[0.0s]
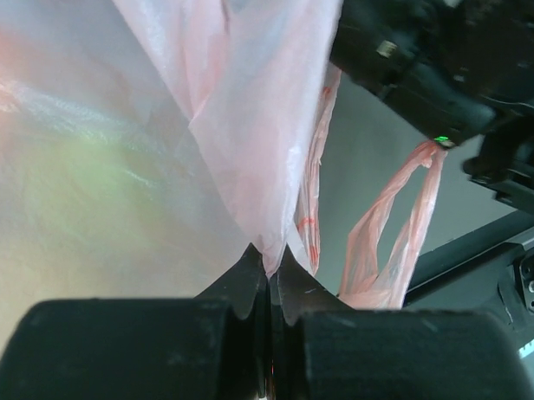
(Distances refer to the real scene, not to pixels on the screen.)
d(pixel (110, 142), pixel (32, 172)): 50 millimeters
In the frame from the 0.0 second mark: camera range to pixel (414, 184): 321 millimeters
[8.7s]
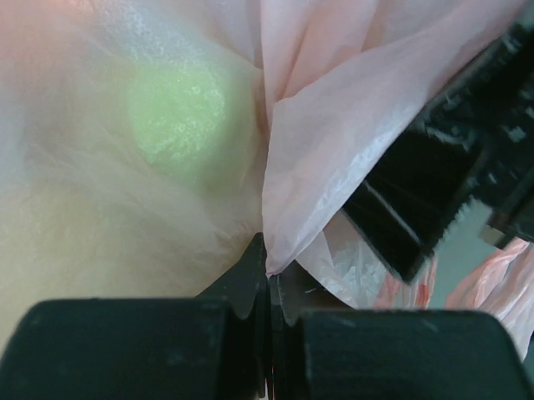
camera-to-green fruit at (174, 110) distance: 166 millimeters
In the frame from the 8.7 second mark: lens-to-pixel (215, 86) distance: 170 millimeters
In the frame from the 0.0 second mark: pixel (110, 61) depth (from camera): 223 millimeters
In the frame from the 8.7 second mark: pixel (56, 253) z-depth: 164 millimeters
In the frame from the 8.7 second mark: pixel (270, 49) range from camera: 165 millimeters
